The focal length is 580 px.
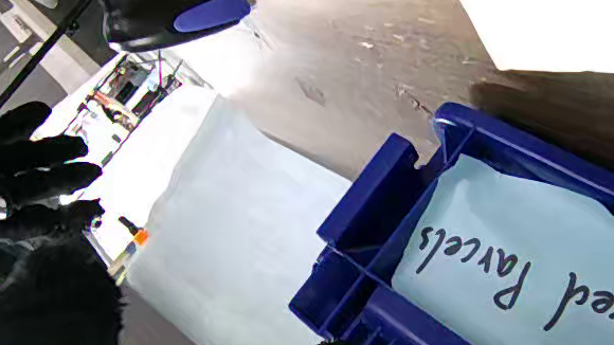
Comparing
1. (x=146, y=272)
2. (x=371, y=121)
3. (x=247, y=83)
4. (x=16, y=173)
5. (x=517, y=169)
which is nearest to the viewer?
(x=517, y=169)

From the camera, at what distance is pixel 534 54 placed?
200mm

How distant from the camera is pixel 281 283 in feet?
2.65

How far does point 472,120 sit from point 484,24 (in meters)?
0.08

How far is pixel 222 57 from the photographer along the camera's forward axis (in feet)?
2.27

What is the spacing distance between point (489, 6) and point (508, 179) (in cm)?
10.0

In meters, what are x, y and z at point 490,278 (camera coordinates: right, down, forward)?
(0.087, 0.050, 0.260)

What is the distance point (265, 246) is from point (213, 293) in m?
0.10

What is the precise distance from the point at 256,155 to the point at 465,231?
709mm

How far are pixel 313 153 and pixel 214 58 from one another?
17.7 centimetres

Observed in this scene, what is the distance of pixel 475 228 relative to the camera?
0.27 m

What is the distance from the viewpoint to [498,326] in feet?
0.81

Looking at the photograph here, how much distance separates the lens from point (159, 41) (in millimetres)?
435

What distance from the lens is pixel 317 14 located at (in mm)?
371

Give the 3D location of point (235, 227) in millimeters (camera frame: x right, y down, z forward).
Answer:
(-106, 86, 911)

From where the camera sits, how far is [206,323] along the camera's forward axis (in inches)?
33.22

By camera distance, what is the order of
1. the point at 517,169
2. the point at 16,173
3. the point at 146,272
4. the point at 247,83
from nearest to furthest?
1. the point at 517,169
2. the point at 16,173
3. the point at 247,83
4. the point at 146,272

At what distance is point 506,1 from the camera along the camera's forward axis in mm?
189

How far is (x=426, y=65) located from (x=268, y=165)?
63.5 cm

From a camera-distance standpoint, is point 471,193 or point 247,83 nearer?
point 471,193

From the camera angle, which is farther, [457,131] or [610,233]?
[457,131]

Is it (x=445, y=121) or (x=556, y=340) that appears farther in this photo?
(x=445, y=121)

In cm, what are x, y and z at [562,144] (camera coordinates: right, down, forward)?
(12.5, -1.4, 27.2)
